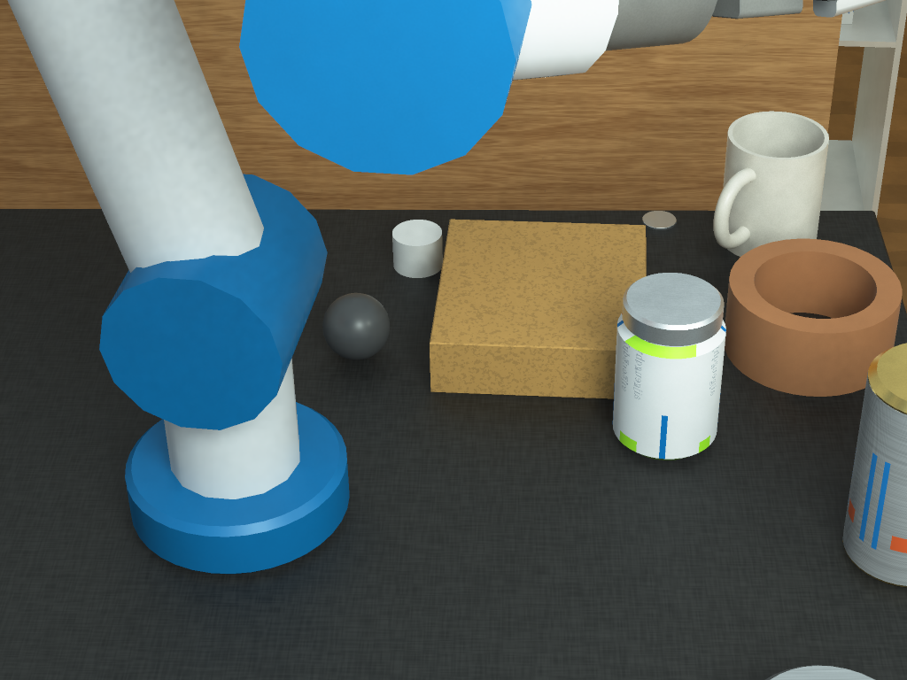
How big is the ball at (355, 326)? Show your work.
Physical span ≈ 4.2 cm
Endpoints: (322, 326), (389, 326)
Apparent span = 389 - 322 = 67 px
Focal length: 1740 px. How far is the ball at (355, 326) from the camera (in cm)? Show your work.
Depth = focal length * physical span / apparent span = 1740 * 4.2 / 67 = 109.1 cm
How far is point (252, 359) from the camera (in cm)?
87.1
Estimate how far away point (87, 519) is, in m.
0.99
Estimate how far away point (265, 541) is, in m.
0.94
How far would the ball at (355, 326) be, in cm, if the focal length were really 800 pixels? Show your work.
Depth = focal length * physical span / apparent span = 800 * 4.2 / 67 = 50.1 cm
